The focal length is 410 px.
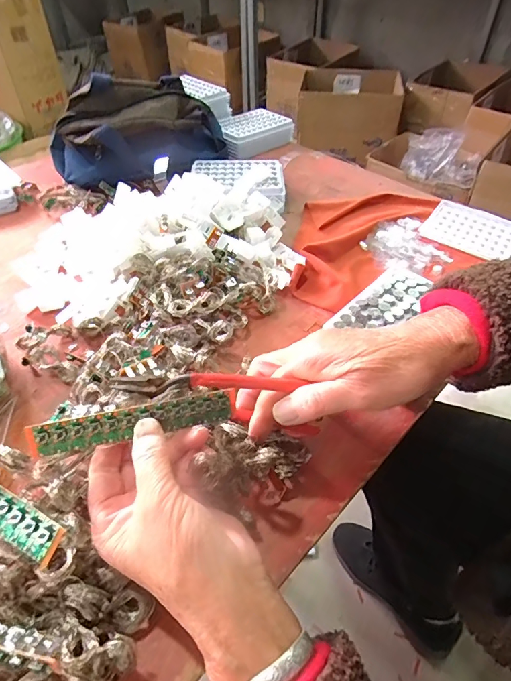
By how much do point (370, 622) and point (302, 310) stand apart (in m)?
0.59

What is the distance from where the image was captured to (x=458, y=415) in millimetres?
444

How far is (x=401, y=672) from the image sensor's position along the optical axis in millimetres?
658

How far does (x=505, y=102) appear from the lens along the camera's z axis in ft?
5.25

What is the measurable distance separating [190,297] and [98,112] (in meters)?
0.36

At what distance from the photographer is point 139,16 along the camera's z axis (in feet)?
7.47

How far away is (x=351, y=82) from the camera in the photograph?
5.151ft

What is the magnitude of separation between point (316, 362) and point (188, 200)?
1.024 ft

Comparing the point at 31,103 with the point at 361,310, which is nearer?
the point at 361,310

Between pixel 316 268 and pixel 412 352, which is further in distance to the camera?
pixel 316 268

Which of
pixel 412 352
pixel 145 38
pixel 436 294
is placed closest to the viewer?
pixel 412 352

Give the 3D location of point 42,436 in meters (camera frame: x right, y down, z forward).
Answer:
(-0.127, 0.057, 0.247)

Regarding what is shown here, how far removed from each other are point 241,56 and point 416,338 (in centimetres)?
187.2

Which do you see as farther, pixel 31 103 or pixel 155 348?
pixel 31 103

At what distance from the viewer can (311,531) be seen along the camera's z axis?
28.4 cm

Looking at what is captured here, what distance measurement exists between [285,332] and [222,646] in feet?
0.86

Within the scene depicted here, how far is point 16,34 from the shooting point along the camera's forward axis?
1596 mm

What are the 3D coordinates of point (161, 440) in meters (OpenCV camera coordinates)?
(-0.056, 0.060, 0.246)

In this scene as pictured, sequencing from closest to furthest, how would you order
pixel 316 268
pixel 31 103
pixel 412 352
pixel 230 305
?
pixel 412 352 < pixel 230 305 < pixel 316 268 < pixel 31 103

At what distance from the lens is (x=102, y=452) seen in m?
0.27

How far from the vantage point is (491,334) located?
254 mm

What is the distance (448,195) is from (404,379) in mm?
1236

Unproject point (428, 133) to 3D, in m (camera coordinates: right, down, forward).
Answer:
(0.560, -0.668, 1.337)
